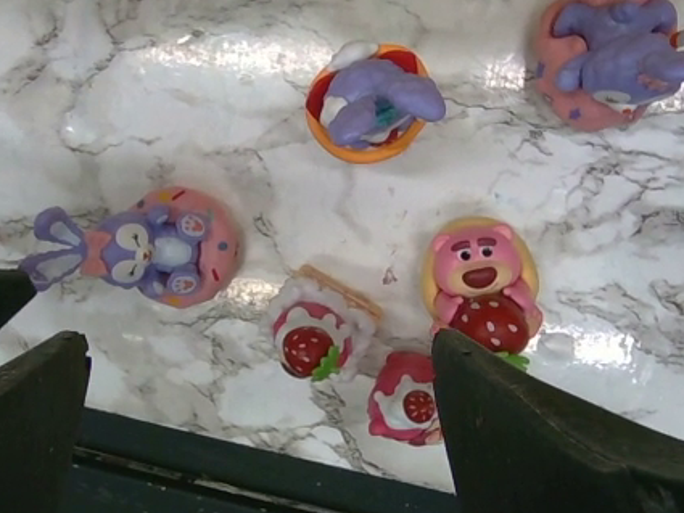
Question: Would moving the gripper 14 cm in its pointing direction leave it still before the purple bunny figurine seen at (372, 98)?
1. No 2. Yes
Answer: 1

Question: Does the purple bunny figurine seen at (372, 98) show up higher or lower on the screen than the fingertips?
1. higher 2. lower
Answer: 1

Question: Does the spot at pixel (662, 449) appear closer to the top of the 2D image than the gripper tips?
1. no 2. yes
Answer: 1

